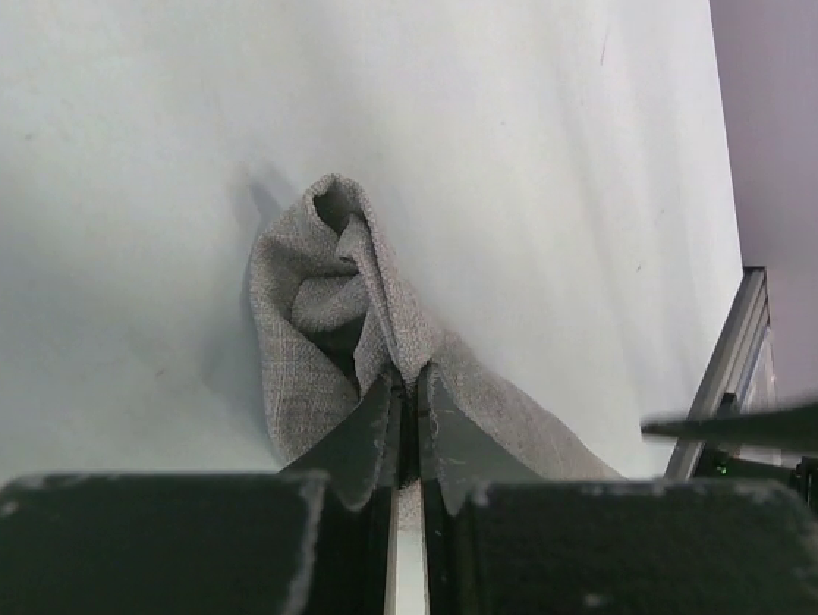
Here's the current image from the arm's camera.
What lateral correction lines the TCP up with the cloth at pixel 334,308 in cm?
1.8 centimeters left
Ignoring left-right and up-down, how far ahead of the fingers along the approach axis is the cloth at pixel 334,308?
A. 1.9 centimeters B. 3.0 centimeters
A. 1.9 centimeters
